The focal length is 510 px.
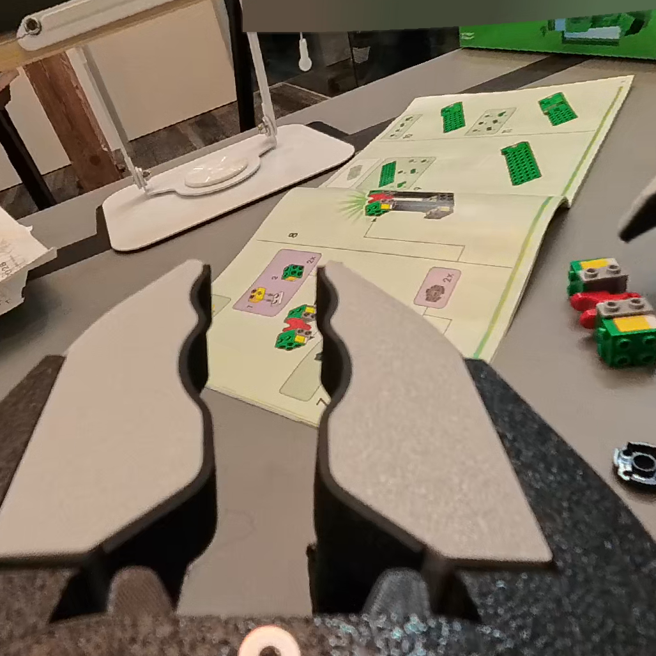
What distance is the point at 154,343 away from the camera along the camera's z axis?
94 millimetres

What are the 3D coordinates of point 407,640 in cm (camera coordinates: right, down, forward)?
(0.7, 3.1, 5.4)

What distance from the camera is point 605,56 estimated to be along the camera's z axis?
490 millimetres

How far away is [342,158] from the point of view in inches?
17.34

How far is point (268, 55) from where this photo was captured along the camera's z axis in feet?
12.618

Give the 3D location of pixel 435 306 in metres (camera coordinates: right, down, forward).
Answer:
(0.049, -0.012, 0.259)

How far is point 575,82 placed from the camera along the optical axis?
0.444m

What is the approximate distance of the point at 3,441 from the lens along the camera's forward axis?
72mm

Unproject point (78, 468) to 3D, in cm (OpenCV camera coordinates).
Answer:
(-3.6, 2.0, 7.0)

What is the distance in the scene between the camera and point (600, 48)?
0.481 m

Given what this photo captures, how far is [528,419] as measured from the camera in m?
0.088

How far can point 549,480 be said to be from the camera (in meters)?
0.078
